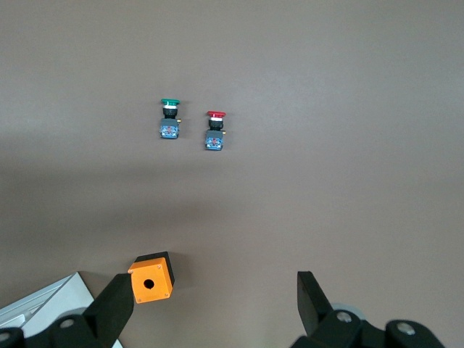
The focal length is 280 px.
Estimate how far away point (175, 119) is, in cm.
57.3
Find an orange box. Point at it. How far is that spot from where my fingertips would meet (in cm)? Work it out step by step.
Where the fingertips would meet: at (215, 277), depth ≈ 16.4 cm
Orange box: at (151, 277), depth ≈ 58.3 cm
Forward = object depth - fingertip depth = 58.3 - 16.4 = 41.9 cm
Right of the fingertips ≈ -16.2 cm
Down from the fingertips ≈ 15.4 cm
Distance = sqrt(forward^2 + right^2 + down^2) = sqrt(41.9^2 + (-16.2)^2 + 15.4^2) = 47.5 cm
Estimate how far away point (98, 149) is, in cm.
59.7
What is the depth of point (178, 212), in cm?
62.4
